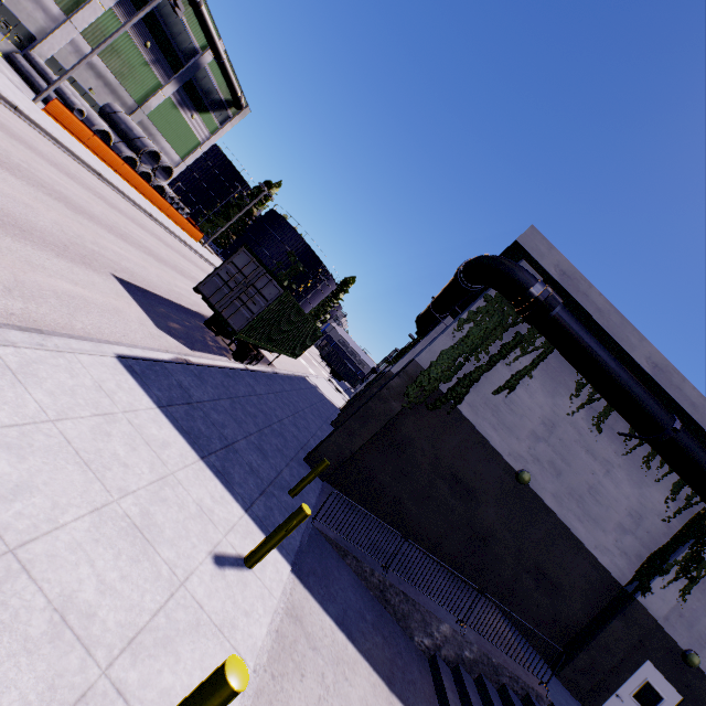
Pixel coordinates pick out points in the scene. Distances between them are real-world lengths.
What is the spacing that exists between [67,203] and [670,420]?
2040 cm

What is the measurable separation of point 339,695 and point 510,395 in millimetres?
9617

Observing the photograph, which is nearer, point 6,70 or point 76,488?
point 76,488

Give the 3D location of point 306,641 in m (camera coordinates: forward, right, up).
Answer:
(5.16, -0.69, -4.22)

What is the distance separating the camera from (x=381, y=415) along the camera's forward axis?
1157cm

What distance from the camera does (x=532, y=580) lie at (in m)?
11.5

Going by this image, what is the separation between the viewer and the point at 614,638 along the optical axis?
1084cm

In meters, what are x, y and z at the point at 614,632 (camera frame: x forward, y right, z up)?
(10.86, 8.06, -8.60)

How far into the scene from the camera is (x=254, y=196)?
6044 centimetres

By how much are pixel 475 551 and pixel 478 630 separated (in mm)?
3466

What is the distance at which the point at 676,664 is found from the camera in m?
10.9

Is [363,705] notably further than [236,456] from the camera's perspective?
No

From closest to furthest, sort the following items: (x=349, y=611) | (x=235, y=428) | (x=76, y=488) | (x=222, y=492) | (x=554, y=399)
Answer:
1. (x=76, y=488)
2. (x=222, y=492)
3. (x=349, y=611)
4. (x=235, y=428)
5. (x=554, y=399)

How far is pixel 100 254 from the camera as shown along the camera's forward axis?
1107cm

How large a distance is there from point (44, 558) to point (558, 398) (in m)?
13.1

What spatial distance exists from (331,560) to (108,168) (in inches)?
1173

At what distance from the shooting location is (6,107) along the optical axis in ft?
49.1

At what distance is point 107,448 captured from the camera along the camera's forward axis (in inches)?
185

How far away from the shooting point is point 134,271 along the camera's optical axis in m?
12.6

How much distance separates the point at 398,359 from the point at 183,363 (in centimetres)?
1548

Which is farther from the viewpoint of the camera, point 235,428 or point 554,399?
point 554,399

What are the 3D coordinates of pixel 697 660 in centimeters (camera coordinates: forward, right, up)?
(1077, 1051, -937)

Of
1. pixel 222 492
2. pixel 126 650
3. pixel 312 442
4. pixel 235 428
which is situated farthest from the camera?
pixel 312 442
